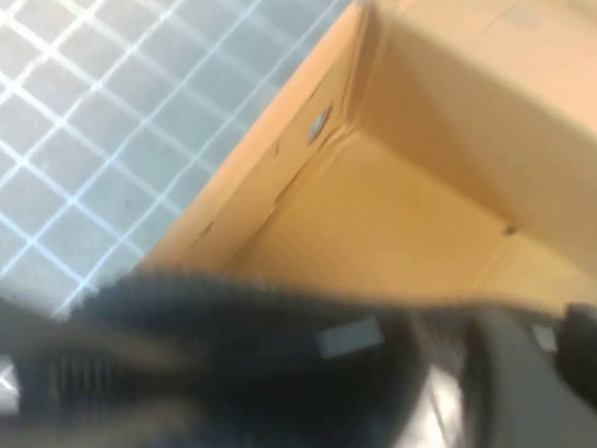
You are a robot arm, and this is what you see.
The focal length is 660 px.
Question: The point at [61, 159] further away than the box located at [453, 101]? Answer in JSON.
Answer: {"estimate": true}

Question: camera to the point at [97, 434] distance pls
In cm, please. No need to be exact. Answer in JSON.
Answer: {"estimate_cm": 16}

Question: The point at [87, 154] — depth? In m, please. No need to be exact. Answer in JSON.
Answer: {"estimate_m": 0.47}

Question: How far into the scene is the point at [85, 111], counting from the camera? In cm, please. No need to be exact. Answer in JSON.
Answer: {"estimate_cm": 48}

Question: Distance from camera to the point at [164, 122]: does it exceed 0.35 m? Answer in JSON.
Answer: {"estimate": true}

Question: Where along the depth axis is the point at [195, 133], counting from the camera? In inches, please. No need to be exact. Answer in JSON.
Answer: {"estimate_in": 19}

